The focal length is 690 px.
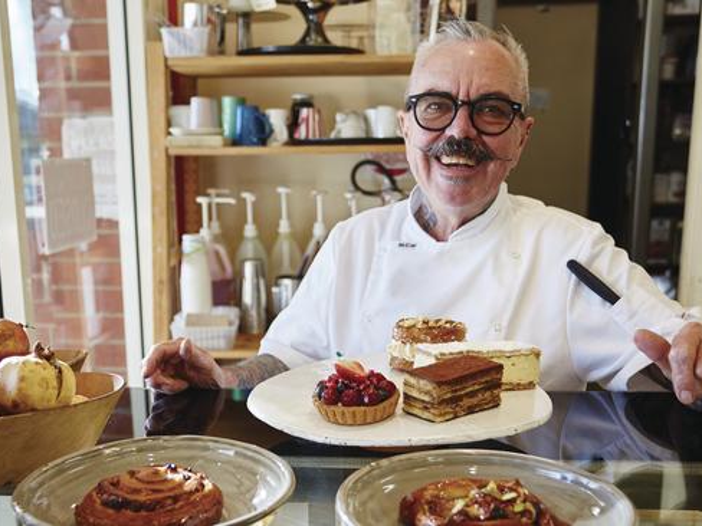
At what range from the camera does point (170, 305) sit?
2114mm

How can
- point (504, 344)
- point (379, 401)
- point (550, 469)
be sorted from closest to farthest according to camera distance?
point (550, 469) → point (379, 401) → point (504, 344)

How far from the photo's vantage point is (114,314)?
7.53 feet

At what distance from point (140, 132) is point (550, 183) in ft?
10.5

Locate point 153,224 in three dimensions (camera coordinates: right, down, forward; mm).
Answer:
(-591, -114, 2038)

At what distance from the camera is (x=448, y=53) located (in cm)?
135

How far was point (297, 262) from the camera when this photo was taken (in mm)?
2316

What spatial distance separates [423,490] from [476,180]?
2.81 feet

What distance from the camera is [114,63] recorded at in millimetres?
2126

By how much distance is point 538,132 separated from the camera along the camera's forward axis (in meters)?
4.59

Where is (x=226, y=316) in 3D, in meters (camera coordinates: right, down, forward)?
(-0.38, 0.16, 2.09)

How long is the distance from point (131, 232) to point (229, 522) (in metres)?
1.84

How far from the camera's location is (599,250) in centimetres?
139

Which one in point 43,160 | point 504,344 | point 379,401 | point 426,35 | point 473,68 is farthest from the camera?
point 426,35

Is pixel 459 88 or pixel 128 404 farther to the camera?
pixel 459 88

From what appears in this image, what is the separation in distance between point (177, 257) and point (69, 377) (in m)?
1.59

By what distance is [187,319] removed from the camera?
2.08 metres

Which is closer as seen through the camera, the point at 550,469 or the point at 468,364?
the point at 550,469

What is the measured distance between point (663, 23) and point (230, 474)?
2305 mm

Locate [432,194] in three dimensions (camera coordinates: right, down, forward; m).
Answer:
(0.17, -0.14, 1.42)

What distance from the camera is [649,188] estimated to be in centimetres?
246

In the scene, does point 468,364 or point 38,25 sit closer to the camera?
point 468,364

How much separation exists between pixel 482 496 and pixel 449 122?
903 mm
